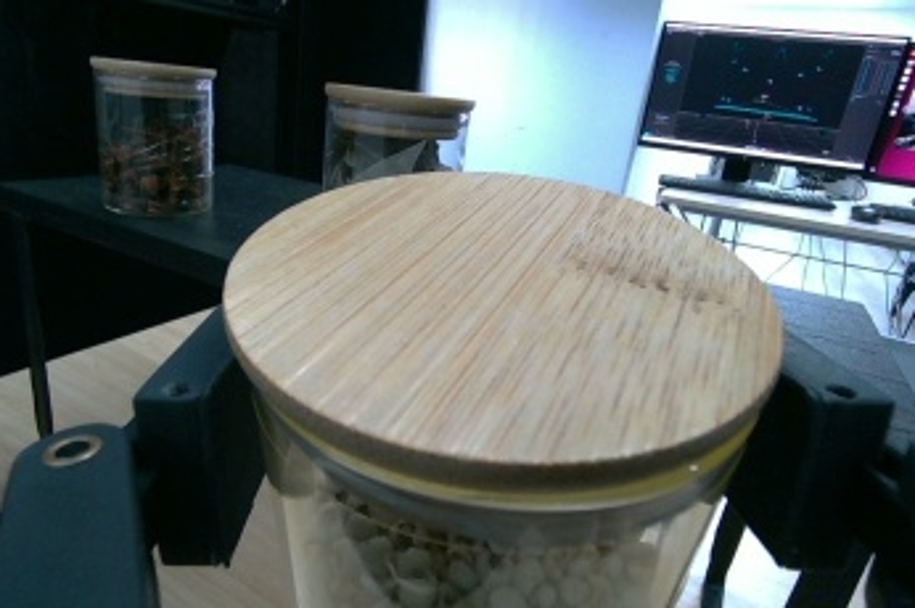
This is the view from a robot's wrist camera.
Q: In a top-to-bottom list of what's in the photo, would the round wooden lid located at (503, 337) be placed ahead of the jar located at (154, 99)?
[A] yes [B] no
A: B
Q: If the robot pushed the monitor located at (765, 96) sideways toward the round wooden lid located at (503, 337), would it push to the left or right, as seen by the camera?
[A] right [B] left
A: B
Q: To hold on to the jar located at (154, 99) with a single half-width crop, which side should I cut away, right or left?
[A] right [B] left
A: A
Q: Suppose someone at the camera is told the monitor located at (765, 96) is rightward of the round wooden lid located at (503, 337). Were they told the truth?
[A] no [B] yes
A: B
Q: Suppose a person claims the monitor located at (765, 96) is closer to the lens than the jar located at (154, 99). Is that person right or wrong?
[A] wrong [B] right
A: A
